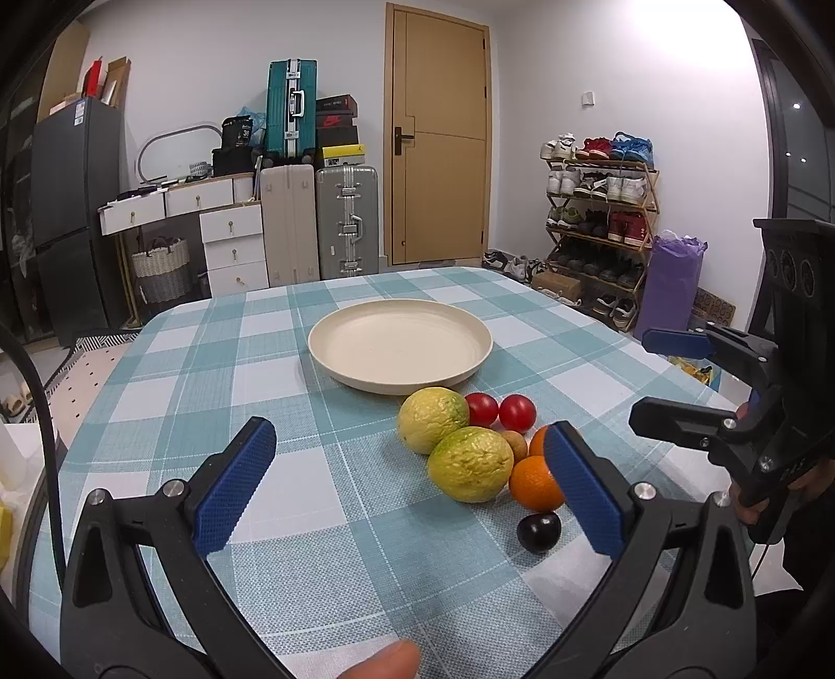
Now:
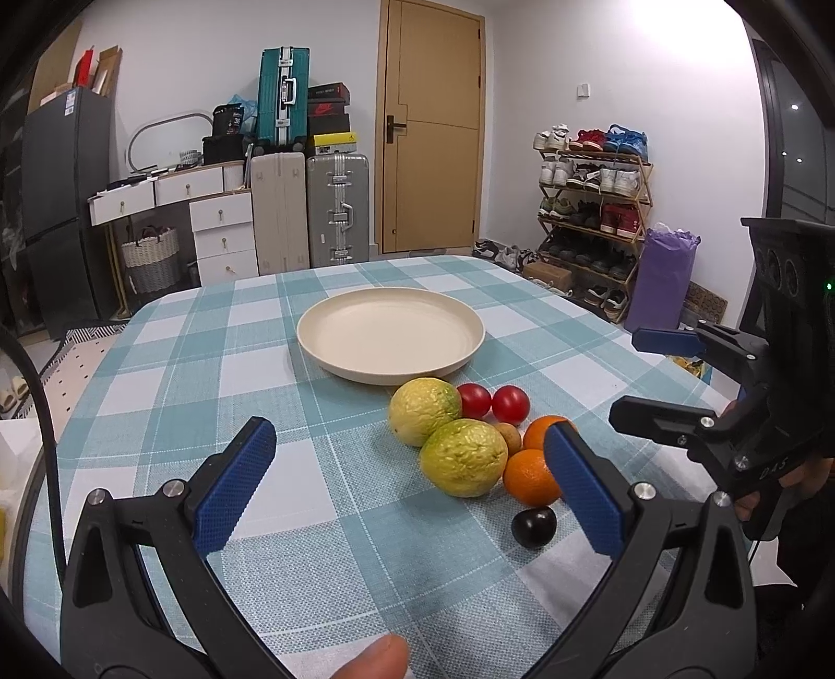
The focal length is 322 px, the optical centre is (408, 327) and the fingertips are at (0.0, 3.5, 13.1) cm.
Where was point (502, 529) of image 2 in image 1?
[507, 534]
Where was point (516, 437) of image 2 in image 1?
[523, 445]
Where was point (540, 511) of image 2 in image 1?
[545, 516]
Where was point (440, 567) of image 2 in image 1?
[446, 571]
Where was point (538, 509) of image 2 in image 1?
[543, 515]
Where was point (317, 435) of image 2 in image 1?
[327, 443]
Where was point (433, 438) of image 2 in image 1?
[440, 446]
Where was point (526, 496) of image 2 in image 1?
[531, 502]
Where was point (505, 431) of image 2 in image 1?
[512, 438]
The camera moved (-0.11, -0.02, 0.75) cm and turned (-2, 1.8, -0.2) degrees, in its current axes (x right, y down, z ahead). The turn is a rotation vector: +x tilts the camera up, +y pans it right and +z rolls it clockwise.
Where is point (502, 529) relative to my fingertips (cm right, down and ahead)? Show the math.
In image 1: (507, 534)
Lens distortion: too large to triangulate
Estimated depth ≈ 17.4 cm
Right of the camera ≈ 6.1 cm
Down from the camera ≈ 13.3 cm
Offset = (right, down, depth) - fingertips = (6.1, 13.3, 17.4) - (0.0, 3.5, 13.1) = (6.1, 9.8, 4.3) cm
Between the fingers? no
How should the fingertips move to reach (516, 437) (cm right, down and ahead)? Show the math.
In image 1: (523, 445)
Lens distortion: small
With the camera's turn undone = (523, 445) rotated by (2, -1.8, 0.2) degrees = (510, 432)
Disparity in x = 510 - 516 = -6 px, too small to triangulate
Estimated depth ≈ 22.4 cm
Right of the camera ≈ 8.2 cm
Down from the camera ≈ 8.3 cm
Offset = (right, down, depth) - fingertips = (8.2, 8.3, 22.4) - (0.0, 3.5, 13.1) = (8.2, 4.8, 9.3) cm
Between the fingers? no
